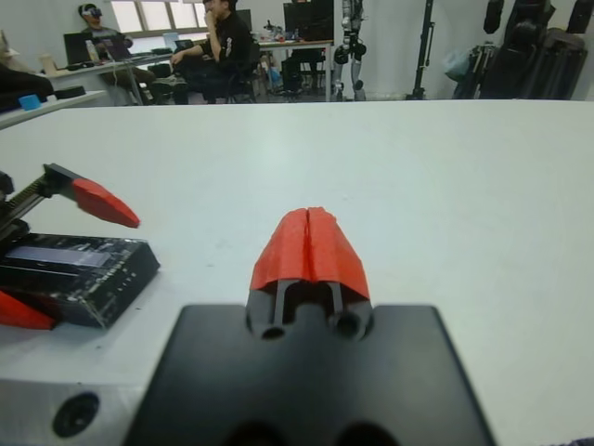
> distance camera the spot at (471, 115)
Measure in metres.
0.511 m
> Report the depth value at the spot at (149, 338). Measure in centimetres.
15.5 cm
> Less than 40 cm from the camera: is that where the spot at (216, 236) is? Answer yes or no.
yes
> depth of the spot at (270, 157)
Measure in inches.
15.0 in
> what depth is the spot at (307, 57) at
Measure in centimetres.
305.0 cm
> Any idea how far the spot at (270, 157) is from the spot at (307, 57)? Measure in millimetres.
3284 mm
